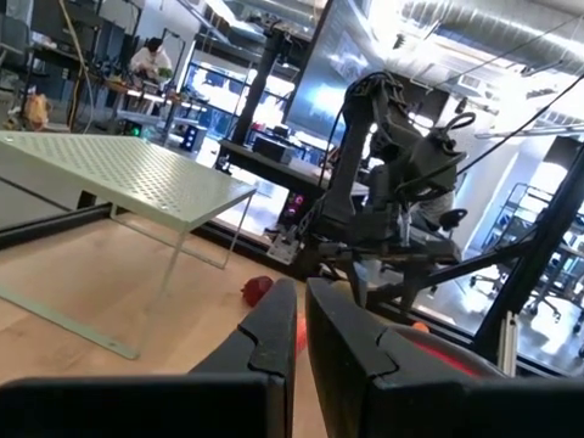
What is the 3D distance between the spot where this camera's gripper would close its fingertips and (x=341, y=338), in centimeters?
3.7

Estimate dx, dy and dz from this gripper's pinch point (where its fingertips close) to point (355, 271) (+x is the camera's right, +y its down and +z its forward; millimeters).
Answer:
(84, 52, 434)

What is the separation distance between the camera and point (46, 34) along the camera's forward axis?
10.837 ft

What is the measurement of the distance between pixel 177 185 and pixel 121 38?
13.431ft

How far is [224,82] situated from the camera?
426.1cm

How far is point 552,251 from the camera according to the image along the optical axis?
0.712 m

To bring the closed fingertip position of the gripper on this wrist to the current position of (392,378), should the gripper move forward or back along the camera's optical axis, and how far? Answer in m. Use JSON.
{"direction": "back", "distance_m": 0.052}

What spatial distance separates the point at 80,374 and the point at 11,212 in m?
2.420

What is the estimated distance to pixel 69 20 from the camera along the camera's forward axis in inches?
126.85

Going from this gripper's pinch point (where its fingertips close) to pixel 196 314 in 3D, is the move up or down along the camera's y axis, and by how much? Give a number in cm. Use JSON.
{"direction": "down", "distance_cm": 10.2}

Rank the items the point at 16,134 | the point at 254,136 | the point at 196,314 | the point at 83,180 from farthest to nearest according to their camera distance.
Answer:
the point at 254,136
the point at 196,314
the point at 16,134
the point at 83,180

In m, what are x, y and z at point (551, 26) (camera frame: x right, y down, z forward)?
(2.439, -1.819, 3.906)

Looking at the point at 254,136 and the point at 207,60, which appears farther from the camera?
the point at 207,60

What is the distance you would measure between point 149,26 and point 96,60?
0.908 metres

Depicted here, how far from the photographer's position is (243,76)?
434.9 cm

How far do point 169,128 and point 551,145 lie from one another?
407.6 cm

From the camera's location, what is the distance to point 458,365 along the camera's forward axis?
0.512m

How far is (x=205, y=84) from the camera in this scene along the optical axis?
4.270 m

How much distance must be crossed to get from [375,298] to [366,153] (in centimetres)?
28.1

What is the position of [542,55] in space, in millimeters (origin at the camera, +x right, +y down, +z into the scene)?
(2432, -1599, 4035)

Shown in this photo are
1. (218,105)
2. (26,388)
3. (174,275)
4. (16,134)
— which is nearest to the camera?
(26,388)

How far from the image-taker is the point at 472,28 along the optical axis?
153.73 inches

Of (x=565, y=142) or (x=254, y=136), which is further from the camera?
(x=565, y=142)

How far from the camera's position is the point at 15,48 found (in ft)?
11.170

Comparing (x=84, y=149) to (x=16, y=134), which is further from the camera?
(x=84, y=149)

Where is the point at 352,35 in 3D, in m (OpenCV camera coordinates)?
(0.187, -0.576, 1.260)

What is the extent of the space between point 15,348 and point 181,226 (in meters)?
0.179
